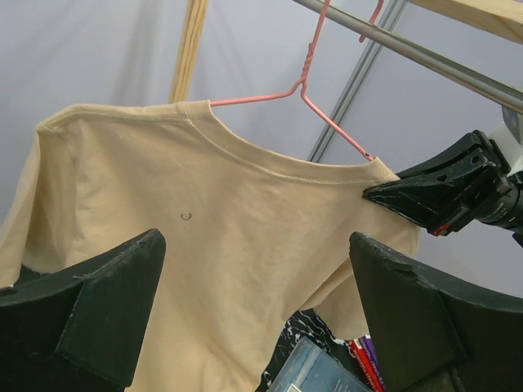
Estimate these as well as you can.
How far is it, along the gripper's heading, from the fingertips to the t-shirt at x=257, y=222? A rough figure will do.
14 centimetres.

